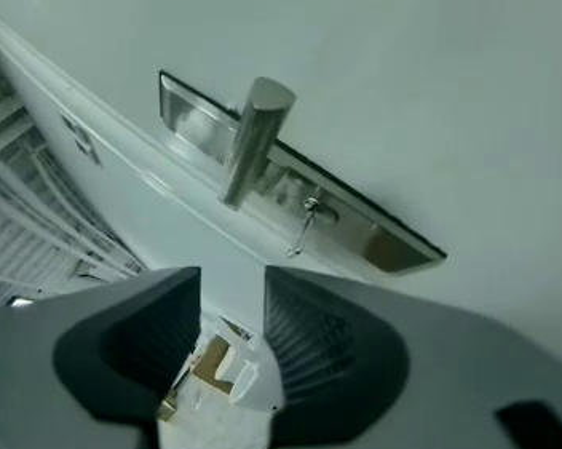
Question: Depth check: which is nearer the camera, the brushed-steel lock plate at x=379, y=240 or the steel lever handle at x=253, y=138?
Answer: The steel lever handle.

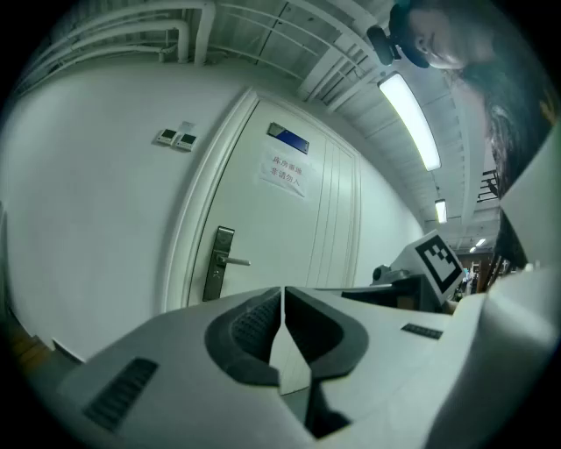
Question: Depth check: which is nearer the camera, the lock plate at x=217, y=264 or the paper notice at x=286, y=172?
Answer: The lock plate.

